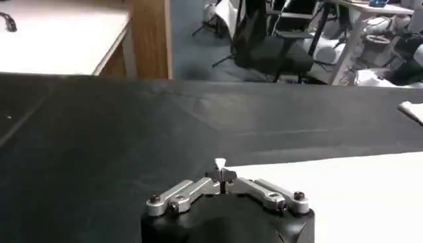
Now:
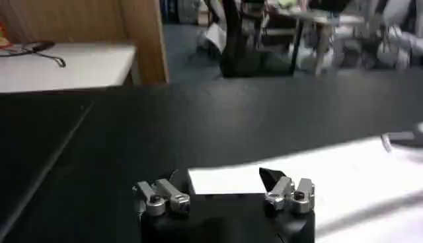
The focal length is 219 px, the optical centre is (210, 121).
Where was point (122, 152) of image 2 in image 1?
out of view
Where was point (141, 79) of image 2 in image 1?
[136, 57]
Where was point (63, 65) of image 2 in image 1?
[13, 29]
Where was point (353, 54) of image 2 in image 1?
[372, 48]
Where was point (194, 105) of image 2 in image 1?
[219, 135]
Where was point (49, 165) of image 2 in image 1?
out of view
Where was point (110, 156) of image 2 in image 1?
out of view
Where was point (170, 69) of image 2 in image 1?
[172, 44]
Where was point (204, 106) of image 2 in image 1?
[238, 139]
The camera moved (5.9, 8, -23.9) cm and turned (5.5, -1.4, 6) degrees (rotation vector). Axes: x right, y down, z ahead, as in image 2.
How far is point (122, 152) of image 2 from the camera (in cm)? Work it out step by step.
Same point in image 1: out of view, so can't triangulate
Depth ≈ 38.6 cm
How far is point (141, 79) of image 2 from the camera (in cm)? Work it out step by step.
Same point in image 1: (136, 57)
Lens distortion: small
Corrected for the turn = (136, 57) rotated by (-5.5, 1.4, -6) degrees = (138, 87)
Disparity in y = 87 − 79 = 8 px, too small to triangulate
Depth ≈ 123.3 cm
